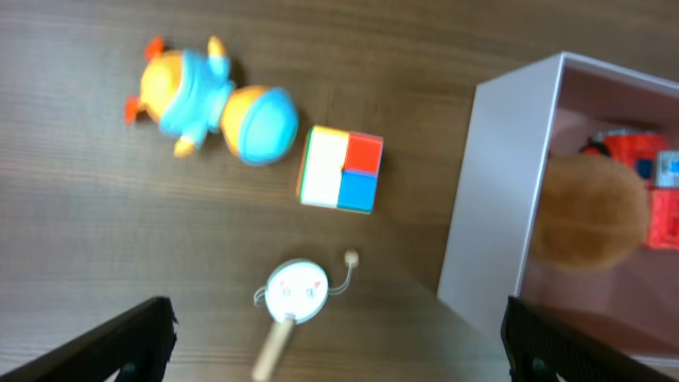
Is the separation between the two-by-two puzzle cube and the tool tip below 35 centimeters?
yes
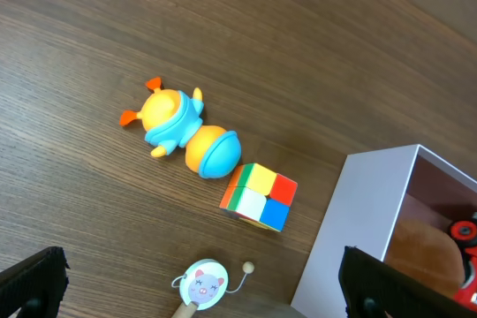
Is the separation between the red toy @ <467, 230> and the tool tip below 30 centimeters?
no
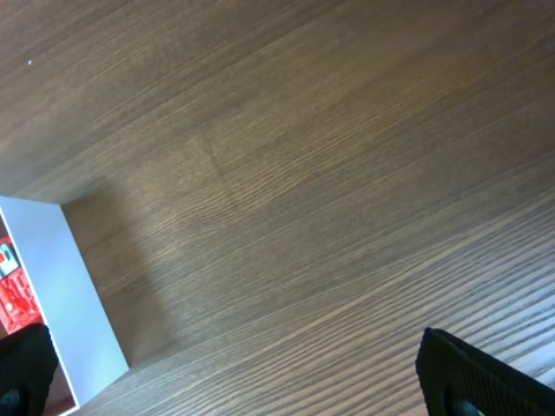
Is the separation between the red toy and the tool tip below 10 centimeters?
no
